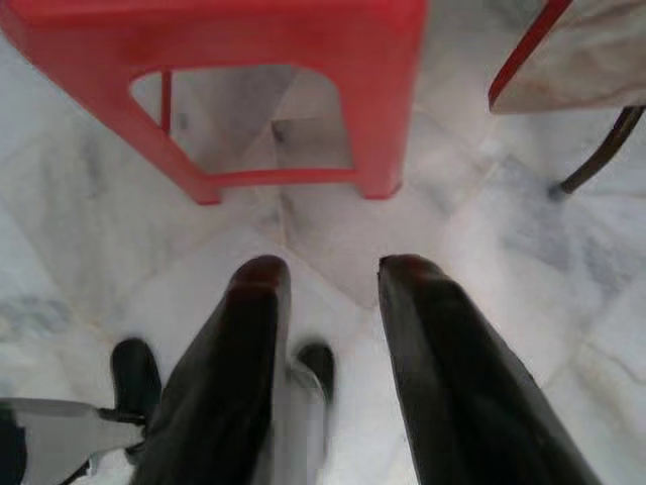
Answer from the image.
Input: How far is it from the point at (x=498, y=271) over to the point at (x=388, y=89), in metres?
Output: 0.424
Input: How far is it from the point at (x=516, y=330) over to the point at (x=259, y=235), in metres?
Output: 0.427
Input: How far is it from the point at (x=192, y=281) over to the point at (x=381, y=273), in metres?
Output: 0.600
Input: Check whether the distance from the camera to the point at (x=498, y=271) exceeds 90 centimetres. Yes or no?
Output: no
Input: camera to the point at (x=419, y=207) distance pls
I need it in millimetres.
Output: 640
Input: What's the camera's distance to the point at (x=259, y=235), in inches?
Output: 25.7
